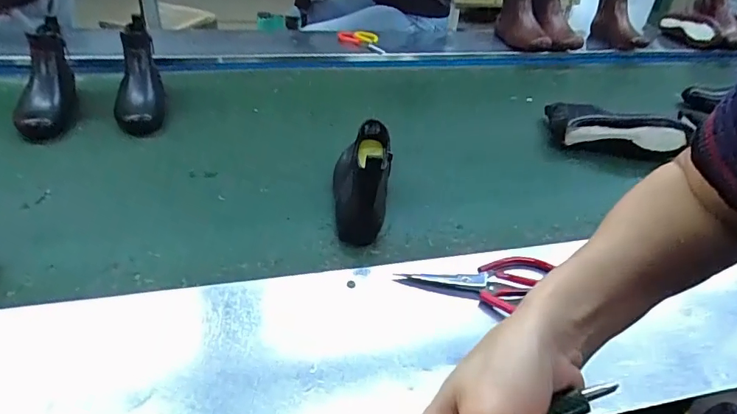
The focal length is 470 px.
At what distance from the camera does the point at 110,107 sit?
88.7cm

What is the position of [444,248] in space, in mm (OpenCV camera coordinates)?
(106, 58, 665)

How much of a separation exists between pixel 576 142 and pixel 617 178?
9.9 cm

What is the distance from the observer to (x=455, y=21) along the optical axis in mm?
2052

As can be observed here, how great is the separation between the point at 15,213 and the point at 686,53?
166.3 centimetres

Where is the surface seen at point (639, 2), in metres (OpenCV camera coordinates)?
(1.191, -0.899, 2.083)

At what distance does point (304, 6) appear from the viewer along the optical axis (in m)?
1.543

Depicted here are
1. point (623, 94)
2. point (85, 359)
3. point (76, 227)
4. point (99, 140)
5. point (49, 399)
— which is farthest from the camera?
point (623, 94)

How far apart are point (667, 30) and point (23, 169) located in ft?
5.762

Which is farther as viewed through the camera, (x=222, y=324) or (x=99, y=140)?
(x=99, y=140)

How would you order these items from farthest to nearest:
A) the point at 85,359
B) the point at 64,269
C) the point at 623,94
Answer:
the point at 623,94 > the point at 64,269 > the point at 85,359

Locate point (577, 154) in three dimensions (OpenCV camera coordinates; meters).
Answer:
(0.393, -0.099, 0.891)

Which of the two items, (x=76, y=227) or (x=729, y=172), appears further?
(x=76, y=227)

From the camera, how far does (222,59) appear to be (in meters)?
1.134

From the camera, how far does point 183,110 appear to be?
37.78 inches

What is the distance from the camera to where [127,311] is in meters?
0.494

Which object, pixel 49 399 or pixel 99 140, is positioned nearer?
pixel 49 399

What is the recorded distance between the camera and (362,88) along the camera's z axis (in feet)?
4.067

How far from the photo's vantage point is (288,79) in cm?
125.0

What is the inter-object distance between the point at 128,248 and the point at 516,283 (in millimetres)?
492

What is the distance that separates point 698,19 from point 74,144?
1.738 meters

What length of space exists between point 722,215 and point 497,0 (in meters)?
1.870

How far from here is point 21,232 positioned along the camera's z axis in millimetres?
626
